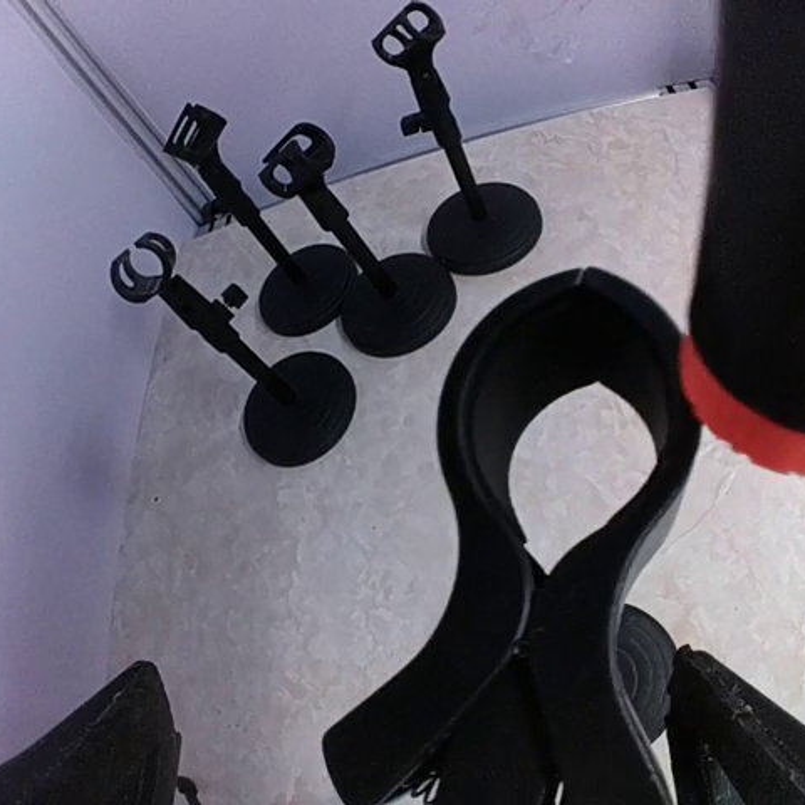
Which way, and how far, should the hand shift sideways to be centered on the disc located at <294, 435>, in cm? 10.4 centimetres to the left.
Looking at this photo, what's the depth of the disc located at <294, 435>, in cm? Around 51.8 centimetres.
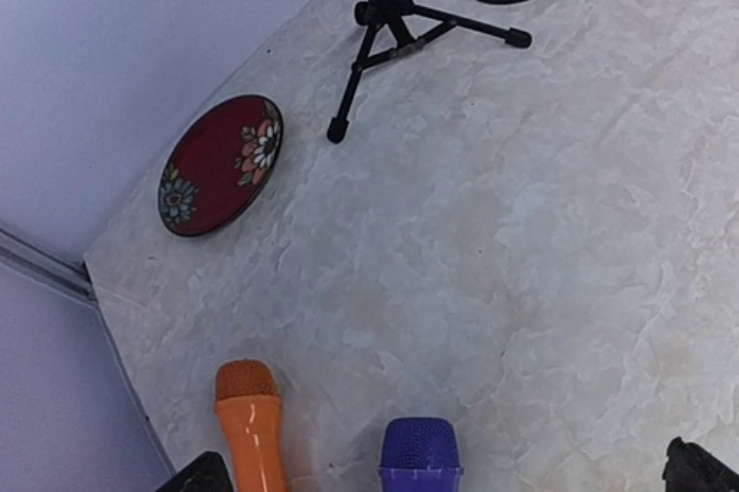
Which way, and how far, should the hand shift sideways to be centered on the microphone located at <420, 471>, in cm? 1.3 centimetres to the left.
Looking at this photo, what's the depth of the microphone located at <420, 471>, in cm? Around 25.3 centimetres.
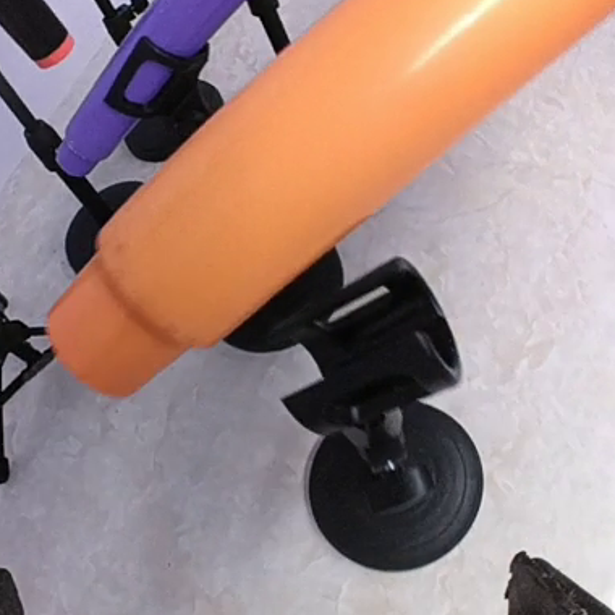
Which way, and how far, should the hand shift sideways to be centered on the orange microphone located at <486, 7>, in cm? 3.2 centimetres to the right.
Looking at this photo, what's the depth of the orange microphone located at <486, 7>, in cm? Around 7.1 centimetres.
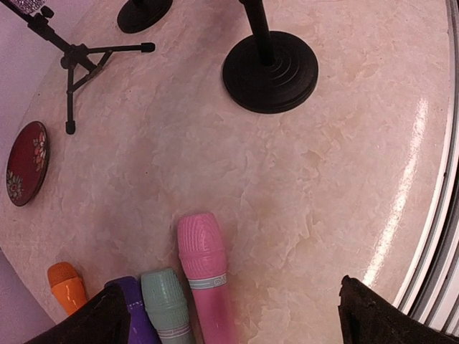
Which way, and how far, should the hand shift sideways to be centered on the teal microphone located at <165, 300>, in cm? 6.2 centimetres to the left.
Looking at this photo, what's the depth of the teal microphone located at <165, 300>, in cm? Around 21.4 centimetres.
